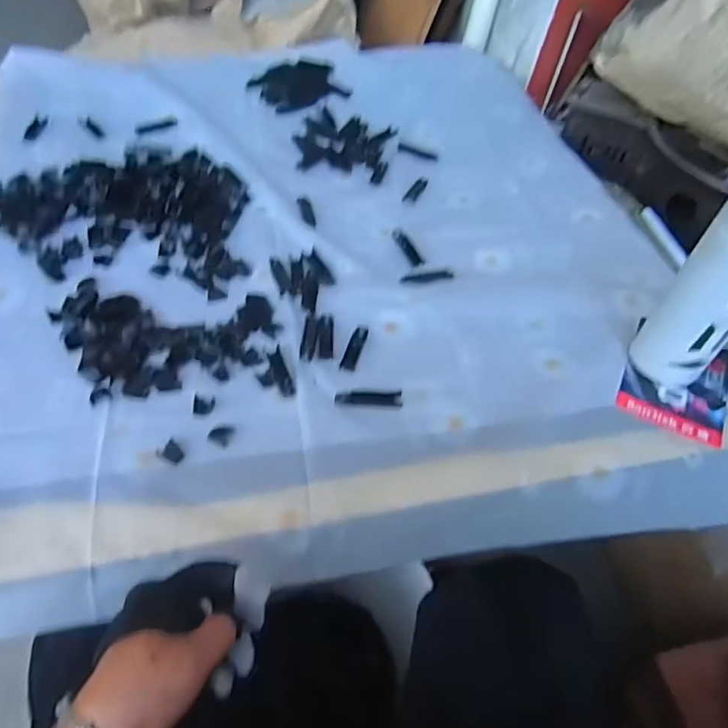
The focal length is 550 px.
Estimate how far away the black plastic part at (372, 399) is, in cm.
55.1
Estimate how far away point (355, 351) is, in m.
0.588
